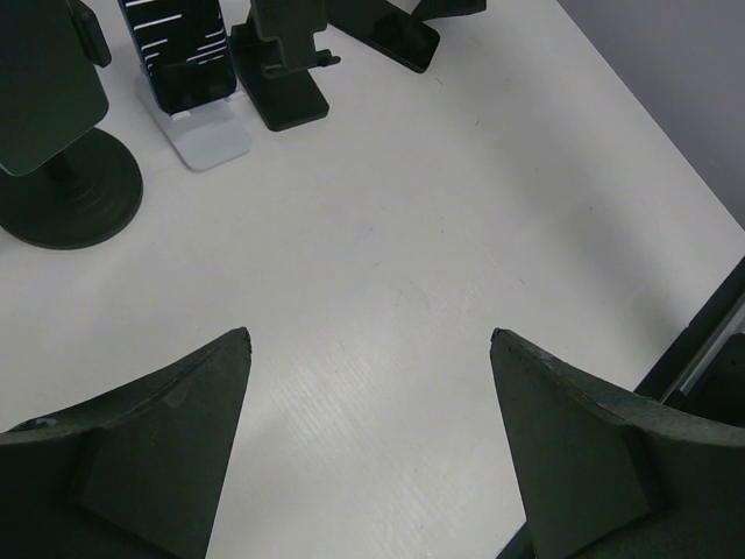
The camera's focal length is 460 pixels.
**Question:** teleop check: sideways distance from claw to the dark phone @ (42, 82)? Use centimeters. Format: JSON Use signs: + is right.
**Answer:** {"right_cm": -16.7}

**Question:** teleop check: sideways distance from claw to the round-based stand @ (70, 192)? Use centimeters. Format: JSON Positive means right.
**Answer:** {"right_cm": -23.9}

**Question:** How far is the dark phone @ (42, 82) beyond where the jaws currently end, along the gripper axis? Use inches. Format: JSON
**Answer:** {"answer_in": 5.6}

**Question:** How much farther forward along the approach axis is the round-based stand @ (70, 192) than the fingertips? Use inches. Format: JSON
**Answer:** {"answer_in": 7.9}

